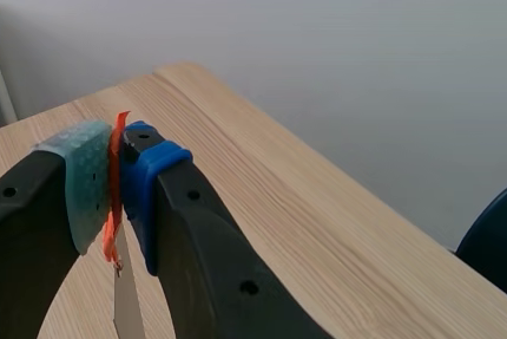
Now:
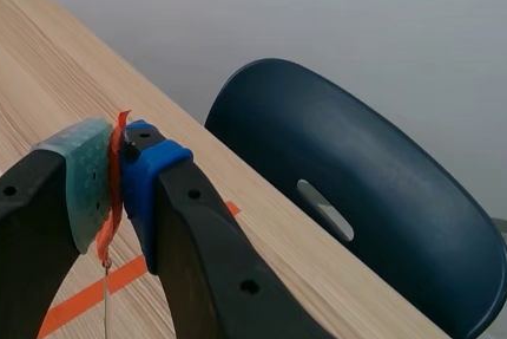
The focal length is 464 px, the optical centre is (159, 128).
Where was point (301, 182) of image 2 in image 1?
out of view
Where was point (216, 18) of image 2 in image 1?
[415, 80]
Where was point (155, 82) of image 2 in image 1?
[332, 156]
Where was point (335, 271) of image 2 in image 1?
out of view
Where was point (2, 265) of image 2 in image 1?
on the gripper
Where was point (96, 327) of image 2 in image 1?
out of view
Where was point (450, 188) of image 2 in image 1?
out of view
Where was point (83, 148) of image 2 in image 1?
on the gripper
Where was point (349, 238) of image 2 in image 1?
out of view
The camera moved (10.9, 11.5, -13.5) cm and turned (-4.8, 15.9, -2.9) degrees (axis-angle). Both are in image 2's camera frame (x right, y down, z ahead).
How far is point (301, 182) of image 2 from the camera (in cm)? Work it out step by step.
In image 1: out of view, so can't triangulate
Estimated depth ≈ 65.6 cm
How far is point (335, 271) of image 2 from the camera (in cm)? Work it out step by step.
In image 1: out of view, so can't triangulate
Estimated depth ≈ 50.3 cm
